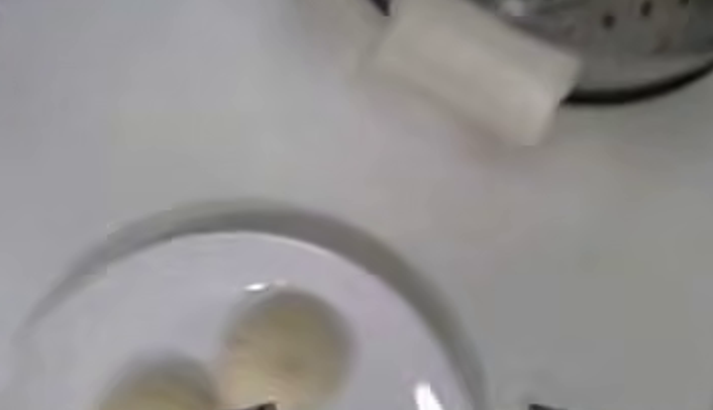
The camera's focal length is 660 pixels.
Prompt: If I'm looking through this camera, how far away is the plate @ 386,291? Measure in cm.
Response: 43.4 cm

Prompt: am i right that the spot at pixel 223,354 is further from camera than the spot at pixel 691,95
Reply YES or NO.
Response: NO

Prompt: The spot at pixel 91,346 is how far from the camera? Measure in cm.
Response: 40.5 cm

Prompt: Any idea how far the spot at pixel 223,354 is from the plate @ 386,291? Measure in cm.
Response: 11.3 cm

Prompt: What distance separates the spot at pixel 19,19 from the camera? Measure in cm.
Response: 43.4 cm

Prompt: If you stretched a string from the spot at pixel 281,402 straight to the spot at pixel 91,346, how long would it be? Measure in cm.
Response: 12.2 cm

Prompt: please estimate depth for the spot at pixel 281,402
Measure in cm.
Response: 41.6 cm

